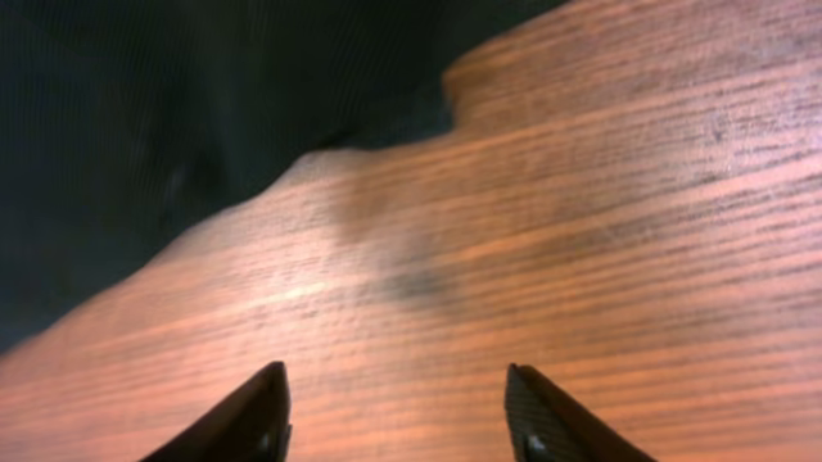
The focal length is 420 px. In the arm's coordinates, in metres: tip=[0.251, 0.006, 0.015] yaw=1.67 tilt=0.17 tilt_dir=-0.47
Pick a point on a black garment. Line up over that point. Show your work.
Black garment: at (172, 95)
Going straight down, the gripper lands at: (415, 302)
Gap right in the image ≈ -0.055 m
Gap up in the image ≈ 0.056 m
Image right, in the arm's axes = (cos(yaw), sin(yaw)) = (cos(1.67), sin(1.67)) = (-0.099, 0.995)
Image up, in the arm's axes = (-sin(yaw), cos(yaw)) = (-0.995, -0.099)
Move = gap right × image right + gap up × image up = -0.055 × (-0.099, 0.995) + 0.056 × (-0.995, -0.099) = (-0.050, -0.060) m
New position = tip + move = (0.251, 0.006) + (-0.050, -0.060) = (0.201, -0.054) m
Length of the move = √((-0.050)² + (-0.060)²) = 0.078 m
Lined up already (within 0.02 m)? 0.078 ≥ 0.02, so no
